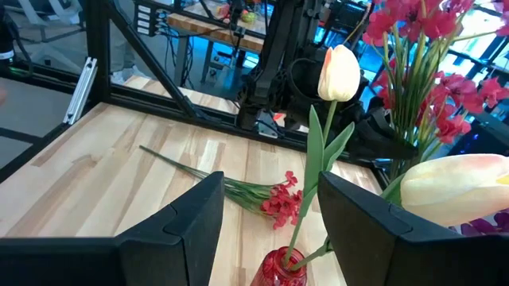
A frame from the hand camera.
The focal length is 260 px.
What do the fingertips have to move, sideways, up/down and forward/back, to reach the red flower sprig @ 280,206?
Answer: Right: 37 millimeters / down: 217 millimeters / forward: 293 millimeters
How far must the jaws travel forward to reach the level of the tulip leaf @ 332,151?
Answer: 133 millimeters
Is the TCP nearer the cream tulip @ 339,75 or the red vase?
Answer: The cream tulip
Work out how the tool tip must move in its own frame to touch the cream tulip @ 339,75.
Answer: Right: 60 millimeters / up: 31 millimeters / forward: 121 millimeters
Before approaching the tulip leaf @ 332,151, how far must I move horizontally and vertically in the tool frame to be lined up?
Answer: Right: 66 millimeters / down: 42 millimeters
